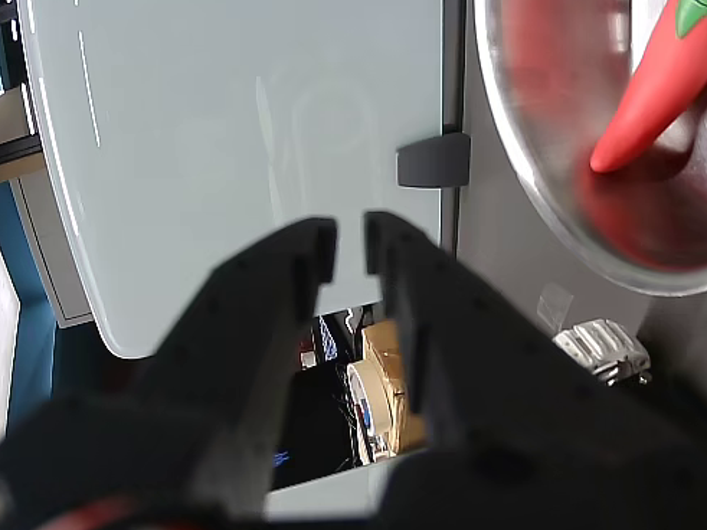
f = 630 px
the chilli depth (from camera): 26.6 cm
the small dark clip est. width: 4.8 cm
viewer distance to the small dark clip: 56.9 cm
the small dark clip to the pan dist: 25.8 cm
